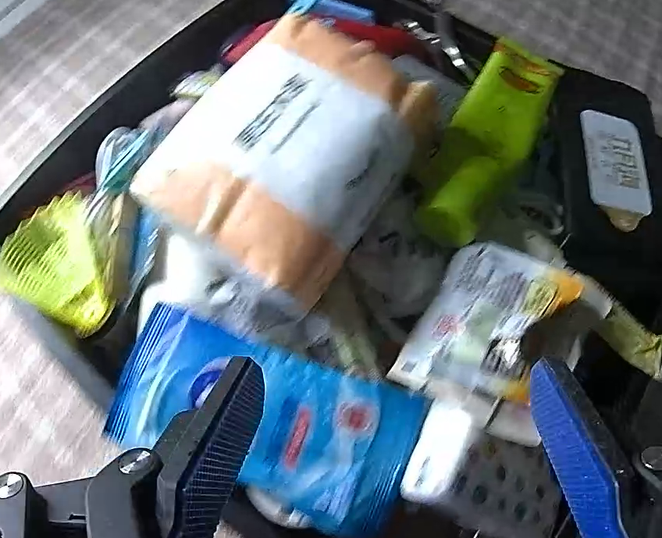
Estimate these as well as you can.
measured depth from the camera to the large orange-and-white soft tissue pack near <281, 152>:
171 mm
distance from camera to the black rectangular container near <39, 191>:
245 mm
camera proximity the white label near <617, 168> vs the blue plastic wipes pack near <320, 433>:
the blue plastic wipes pack
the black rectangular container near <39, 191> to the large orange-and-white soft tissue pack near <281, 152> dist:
172 mm
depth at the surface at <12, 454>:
222 mm
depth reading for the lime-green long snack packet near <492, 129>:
219 mm
